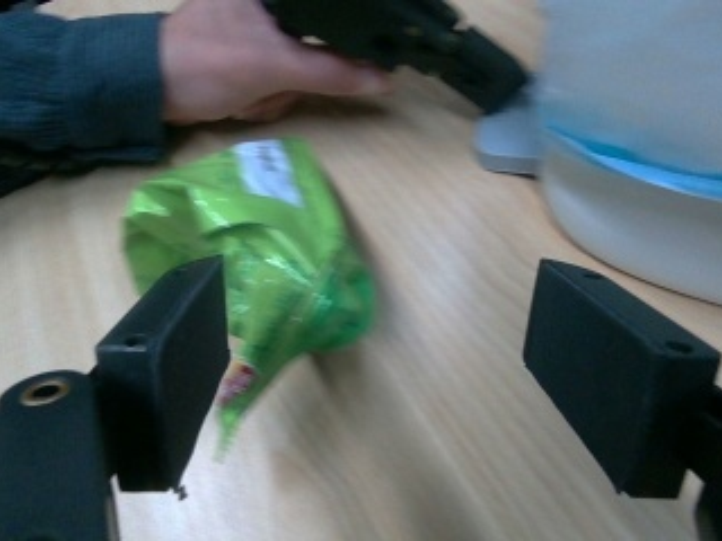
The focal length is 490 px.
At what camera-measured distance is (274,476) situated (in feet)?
0.562

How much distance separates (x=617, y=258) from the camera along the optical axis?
0.660ft

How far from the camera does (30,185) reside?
0.876ft

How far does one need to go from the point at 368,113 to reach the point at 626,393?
22.9 centimetres

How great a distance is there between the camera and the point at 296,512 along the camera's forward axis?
6.47 inches

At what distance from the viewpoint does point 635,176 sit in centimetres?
15.6

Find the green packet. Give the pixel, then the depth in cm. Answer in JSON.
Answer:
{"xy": [274, 255], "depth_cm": 15.5}

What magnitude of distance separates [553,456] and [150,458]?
143 millimetres

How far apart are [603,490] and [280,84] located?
21.2cm

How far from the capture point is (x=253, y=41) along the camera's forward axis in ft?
0.733

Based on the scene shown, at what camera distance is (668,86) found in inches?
5.10

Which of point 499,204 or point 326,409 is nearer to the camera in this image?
point 326,409

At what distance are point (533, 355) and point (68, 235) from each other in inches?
9.17

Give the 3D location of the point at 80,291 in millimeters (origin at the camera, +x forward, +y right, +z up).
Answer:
(222, -133, -10)

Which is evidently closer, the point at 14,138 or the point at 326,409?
the point at 326,409

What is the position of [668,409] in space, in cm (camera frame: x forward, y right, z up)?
(7.6, 4.6, -2.1)

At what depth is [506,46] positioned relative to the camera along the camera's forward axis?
0.304 m

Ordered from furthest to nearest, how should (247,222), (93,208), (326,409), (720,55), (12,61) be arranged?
(93,208) → (12,61) → (326,409) → (247,222) → (720,55)
